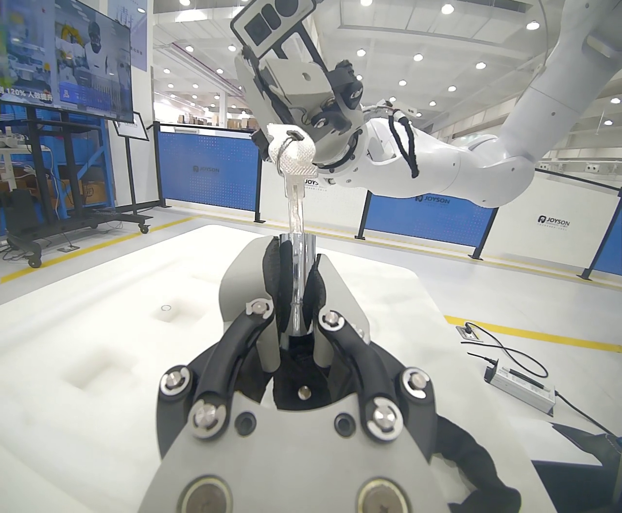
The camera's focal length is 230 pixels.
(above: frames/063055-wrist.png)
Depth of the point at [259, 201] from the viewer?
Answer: Close to 315.2 cm.
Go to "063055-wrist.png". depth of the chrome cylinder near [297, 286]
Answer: About 11.3 cm.
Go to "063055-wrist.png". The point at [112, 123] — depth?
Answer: Approximately 239.2 cm.
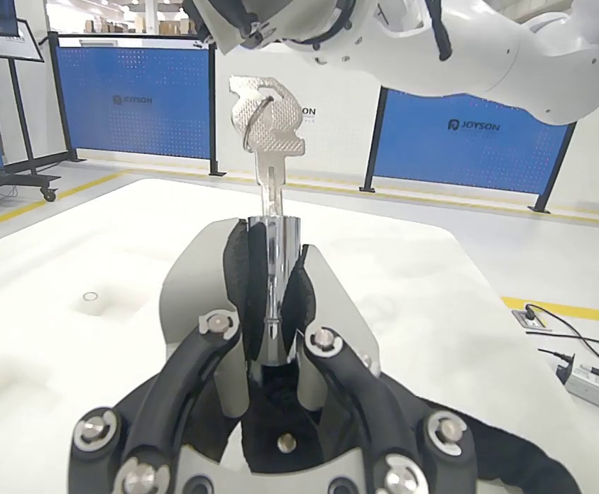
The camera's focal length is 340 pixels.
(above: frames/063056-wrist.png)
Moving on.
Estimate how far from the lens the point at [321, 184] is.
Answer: 312.2 cm, roughly.
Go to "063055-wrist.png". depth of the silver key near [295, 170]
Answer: 11.5 cm or so.
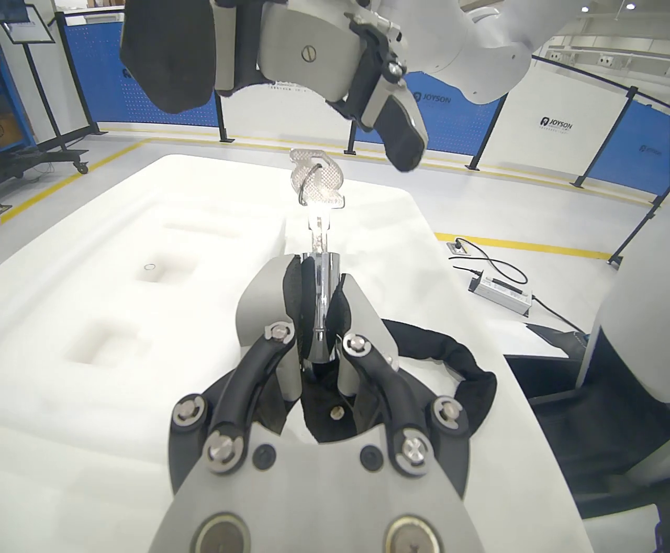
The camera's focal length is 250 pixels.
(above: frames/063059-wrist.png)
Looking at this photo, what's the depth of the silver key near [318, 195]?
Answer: I'd say 12.2 cm.
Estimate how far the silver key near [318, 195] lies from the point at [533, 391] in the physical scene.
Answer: approx 74.3 cm
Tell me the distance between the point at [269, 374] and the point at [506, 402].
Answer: About 25.7 cm apart.
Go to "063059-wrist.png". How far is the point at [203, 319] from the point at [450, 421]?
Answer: 19.9 cm or so.
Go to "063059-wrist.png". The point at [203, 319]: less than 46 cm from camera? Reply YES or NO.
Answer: YES
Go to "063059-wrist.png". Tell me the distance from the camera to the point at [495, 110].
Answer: 252.6 cm, roughly.
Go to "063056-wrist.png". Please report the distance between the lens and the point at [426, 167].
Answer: I'd say 295.4 cm.
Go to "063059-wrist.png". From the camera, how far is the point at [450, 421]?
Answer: Maybe 6.7 cm.
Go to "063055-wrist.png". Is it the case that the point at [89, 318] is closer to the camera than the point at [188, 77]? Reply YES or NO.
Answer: YES
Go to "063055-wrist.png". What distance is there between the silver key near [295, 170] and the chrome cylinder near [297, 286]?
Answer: About 5.7 cm, straight-line.
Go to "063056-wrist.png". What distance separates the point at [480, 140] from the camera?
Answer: 281.2 cm from the camera.
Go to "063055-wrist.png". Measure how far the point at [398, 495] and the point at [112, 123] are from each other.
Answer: My estimate is 347.3 cm.
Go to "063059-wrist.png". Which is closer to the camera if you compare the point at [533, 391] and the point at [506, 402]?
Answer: Should be the point at [506, 402].
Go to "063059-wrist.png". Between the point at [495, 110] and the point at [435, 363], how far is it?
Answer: Around 343.5 cm.
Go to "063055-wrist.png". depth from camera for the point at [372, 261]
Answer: I'd estimate 62.8 cm.
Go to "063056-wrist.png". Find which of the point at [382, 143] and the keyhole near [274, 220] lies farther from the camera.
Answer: I'd go with the point at [382, 143].
